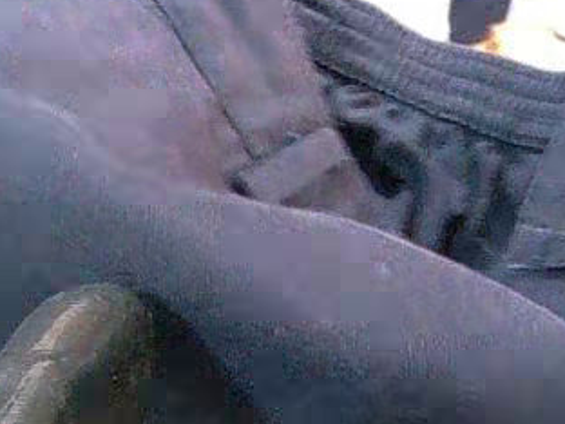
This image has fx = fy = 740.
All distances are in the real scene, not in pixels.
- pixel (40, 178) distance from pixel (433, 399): 6 cm
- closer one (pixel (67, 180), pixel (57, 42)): Pixel (67, 180)
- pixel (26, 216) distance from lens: 10 cm
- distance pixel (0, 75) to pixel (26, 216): 3 cm
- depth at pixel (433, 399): 10 cm
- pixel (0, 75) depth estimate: 12 cm
